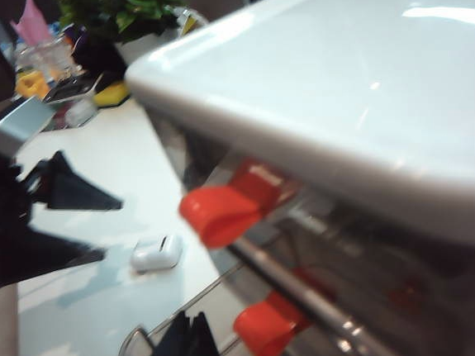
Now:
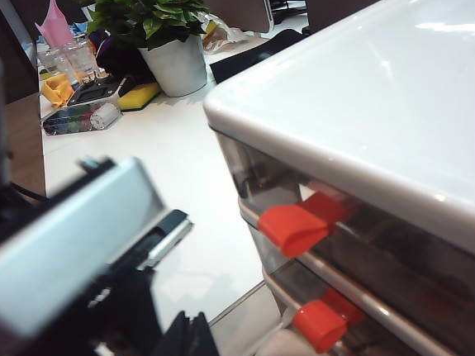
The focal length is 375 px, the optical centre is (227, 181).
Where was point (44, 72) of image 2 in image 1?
[21, 71]
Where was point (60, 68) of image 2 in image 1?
[36, 67]
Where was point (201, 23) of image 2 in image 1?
[176, 17]
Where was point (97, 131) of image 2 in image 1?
[72, 129]
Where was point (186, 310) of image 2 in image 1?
[154, 310]
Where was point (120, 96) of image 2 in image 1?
[96, 92]
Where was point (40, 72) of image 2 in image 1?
[17, 71]
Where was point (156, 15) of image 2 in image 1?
[129, 8]
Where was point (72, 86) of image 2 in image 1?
[48, 84]
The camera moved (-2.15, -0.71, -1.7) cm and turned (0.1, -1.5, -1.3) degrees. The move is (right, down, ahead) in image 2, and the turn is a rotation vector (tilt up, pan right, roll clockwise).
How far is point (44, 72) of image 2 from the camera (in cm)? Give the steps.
Same point in image 1: (21, 71)
Lens distortion: small
Corrected for the turn = (21, 71) rotated by (-0.1, 1.5, 1.3) degrees = (36, 69)
Parallax in x = 36 - 44 = -8 px, too small to triangulate
Depth: about 166.9 cm
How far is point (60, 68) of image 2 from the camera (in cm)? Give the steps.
Same point in image 1: (36, 67)
Lens distortion: small
Corrected for the turn = (36, 67) rotated by (-0.1, 1.5, 1.3) degrees = (51, 65)
Parallax in x = 51 - 60 = -9 px, too small to triangulate
Depth: about 129.0 cm
